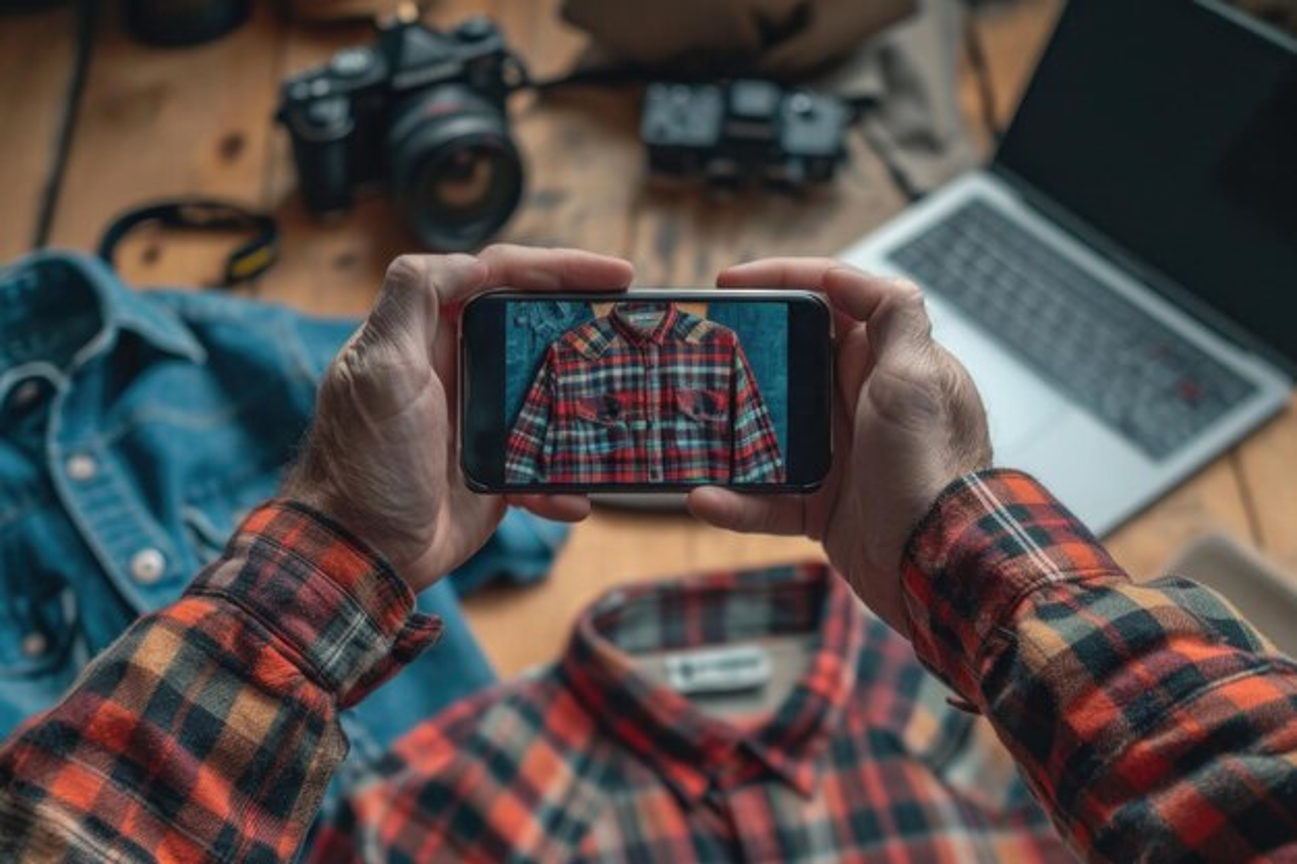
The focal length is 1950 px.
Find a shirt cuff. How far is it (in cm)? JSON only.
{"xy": [322, 597], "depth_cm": 79.4}
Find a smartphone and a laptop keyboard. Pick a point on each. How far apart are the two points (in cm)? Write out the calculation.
Smartphone: at (647, 390), depth ~ 85.0 cm
Laptop keyboard: at (1072, 330), depth ~ 109.3 cm
Gap in the image plane ~ 24.1 cm
Depth gap = 109.3 - 85.0 = 24.3 cm
Distance = sqrt(gap in the image plane**2 + depth gap**2) = sqrt(24.1**2 + 24.3**2) = 34.2 cm
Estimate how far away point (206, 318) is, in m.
1.023
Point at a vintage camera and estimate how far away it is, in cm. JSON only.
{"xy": [413, 129], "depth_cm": 108.4}
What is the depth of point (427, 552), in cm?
85.2
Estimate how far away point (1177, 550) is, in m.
1.028
